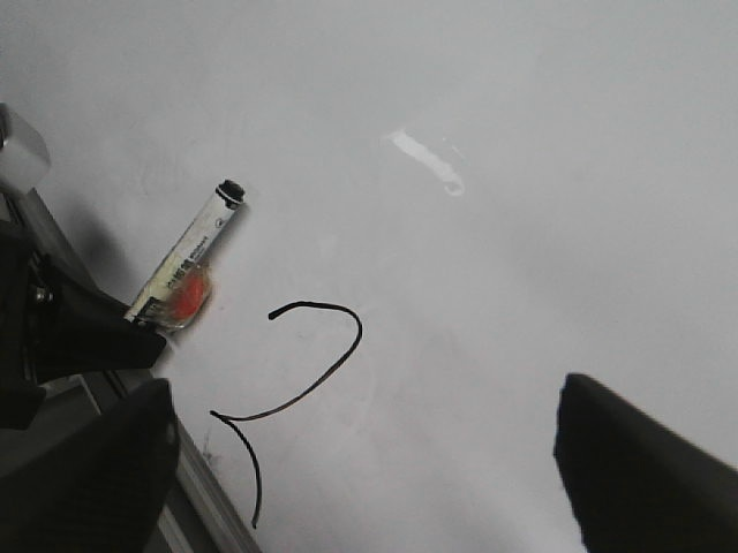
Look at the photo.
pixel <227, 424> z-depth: 32.5cm
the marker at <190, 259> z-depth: 32.9cm
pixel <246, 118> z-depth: 34.7cm
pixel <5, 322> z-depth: 24.9cm
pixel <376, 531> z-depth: 26.9cm
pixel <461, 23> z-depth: 27.8cm
